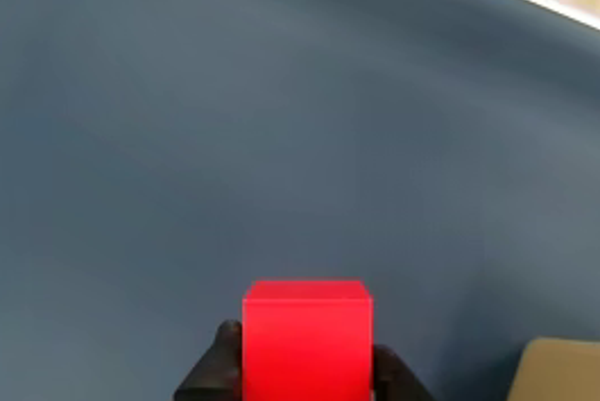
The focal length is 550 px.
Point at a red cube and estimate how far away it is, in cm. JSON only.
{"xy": [304, 329], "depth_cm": 13.9}
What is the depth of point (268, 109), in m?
0.30
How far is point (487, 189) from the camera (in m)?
0.30
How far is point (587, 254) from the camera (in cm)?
30.6
